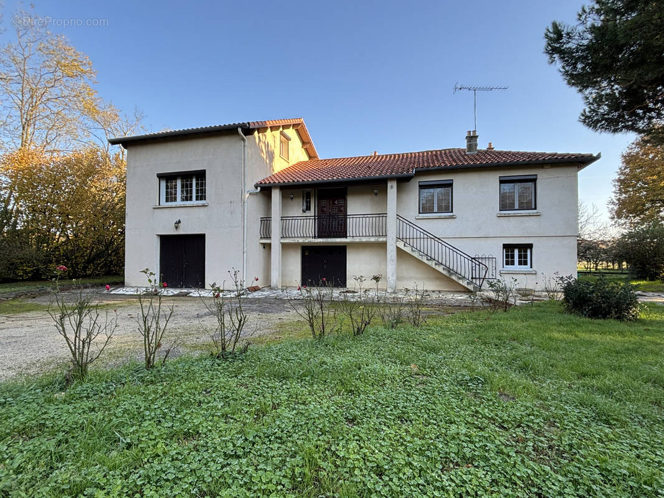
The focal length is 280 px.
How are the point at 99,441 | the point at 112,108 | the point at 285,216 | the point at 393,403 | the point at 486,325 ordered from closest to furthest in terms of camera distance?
the point at 99,441 → the point at 393,403 → the point at 486,325 → the point at 285,216 → the point at 112,108

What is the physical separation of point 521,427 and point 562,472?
466mm

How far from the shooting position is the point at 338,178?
472 inches

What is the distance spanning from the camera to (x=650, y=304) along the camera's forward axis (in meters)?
7.99

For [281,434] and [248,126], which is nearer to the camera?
[281,434]

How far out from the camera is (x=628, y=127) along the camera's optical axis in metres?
7.38

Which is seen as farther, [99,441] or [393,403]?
[393,403]

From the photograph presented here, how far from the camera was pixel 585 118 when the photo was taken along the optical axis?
761 centimetres

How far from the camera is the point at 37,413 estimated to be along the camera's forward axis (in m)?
2.32

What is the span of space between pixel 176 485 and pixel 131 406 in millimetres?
1128

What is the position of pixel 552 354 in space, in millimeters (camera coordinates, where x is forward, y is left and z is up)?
(3861, -3034, -1451)

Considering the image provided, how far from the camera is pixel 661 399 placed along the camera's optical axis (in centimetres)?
266

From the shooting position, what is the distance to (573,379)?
3.11 meters

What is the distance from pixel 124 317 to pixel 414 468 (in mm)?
7680

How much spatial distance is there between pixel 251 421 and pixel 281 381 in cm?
80

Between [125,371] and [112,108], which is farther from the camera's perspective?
[112,108]

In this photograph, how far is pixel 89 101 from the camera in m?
17.0

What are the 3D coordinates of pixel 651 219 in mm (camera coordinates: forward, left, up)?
(18312, -20801, 1928)

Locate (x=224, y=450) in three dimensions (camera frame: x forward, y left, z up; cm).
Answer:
(195, 74, -139)

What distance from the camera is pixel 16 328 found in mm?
5738

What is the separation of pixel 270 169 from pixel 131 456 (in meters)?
13.3

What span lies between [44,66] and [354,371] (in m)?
23.3

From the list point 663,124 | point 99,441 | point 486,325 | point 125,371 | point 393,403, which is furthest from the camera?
point 663,124
